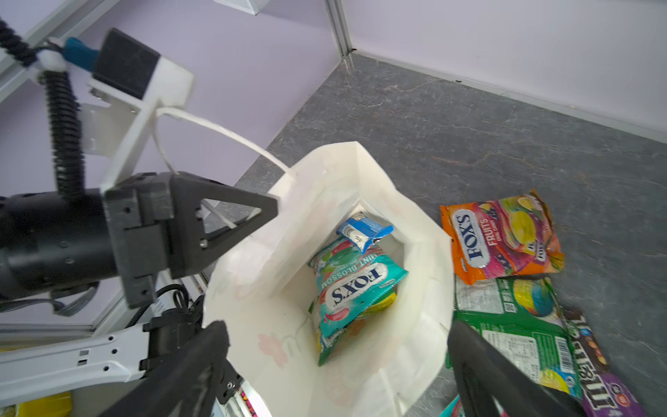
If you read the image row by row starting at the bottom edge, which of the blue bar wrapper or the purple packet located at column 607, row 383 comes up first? The purple packet
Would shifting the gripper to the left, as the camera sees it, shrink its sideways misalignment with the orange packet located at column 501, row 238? No
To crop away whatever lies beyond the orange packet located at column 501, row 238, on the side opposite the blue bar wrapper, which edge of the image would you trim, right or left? Right
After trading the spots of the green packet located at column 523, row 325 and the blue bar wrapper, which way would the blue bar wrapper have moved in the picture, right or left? Right
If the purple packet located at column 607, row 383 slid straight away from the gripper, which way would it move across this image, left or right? Right
